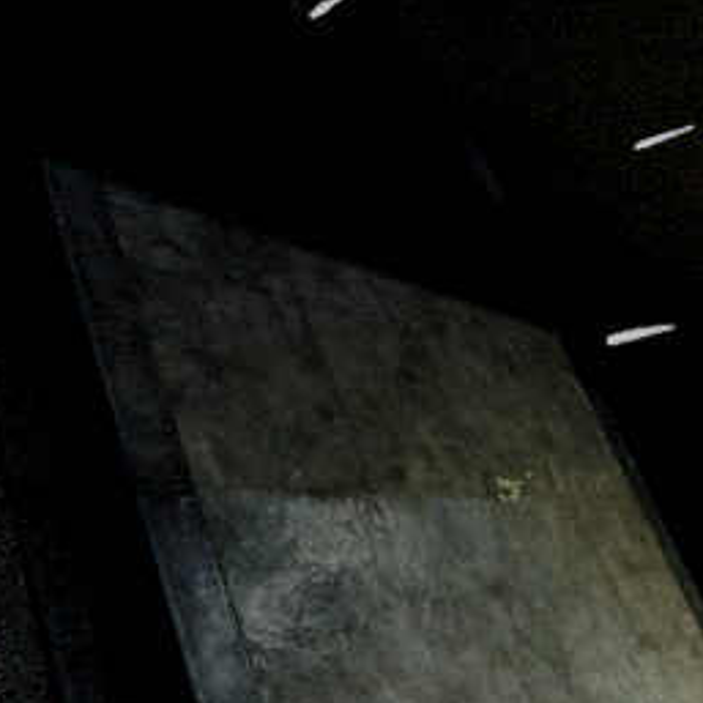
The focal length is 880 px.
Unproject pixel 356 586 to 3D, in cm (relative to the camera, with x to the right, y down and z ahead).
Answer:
(3, 119, 425)

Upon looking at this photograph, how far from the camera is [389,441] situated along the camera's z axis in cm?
521

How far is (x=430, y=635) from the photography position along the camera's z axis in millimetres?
4445

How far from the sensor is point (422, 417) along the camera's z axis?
5.66m

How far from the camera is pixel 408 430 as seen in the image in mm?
5445

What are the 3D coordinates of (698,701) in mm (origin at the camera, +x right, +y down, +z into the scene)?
(2646, 2674, 6318)

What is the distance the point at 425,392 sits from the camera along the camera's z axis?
5871 mm

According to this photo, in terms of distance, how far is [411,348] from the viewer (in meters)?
6.08

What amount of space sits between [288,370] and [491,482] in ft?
5.89

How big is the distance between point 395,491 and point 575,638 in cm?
171

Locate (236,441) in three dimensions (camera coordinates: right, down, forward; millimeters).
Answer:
(-553, 459, 4220)

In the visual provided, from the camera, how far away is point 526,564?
5.58m

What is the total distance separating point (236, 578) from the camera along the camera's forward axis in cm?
371

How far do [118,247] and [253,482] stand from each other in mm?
1323

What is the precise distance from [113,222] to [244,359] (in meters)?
0.93

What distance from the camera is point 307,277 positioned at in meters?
5.58
